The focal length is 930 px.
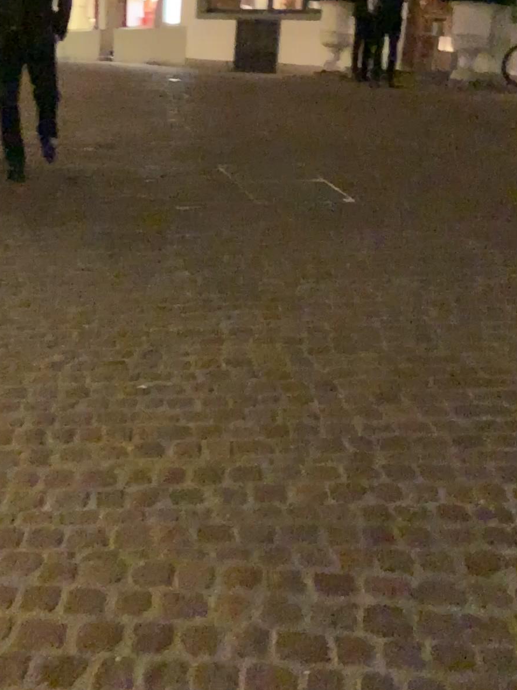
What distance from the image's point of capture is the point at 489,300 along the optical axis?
13.6 feet

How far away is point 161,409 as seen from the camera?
9.92 ft

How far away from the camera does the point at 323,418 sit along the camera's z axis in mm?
3007

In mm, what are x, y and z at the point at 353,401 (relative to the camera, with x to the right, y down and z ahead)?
(323, 190, 3142)

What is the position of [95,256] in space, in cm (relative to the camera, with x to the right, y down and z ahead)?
(-80, -43, 453)

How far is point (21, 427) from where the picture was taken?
9.43ft

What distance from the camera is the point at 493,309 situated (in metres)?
4.05

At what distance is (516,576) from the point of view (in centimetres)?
226

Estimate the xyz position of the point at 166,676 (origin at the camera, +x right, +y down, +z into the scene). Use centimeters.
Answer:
(-19, 68, 188)

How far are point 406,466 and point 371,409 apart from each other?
14.8 inches

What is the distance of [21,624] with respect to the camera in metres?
2.01

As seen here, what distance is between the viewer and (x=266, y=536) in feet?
7.77

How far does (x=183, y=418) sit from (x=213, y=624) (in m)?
1.02

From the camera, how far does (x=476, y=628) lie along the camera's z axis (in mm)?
2072

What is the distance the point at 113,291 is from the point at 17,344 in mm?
688
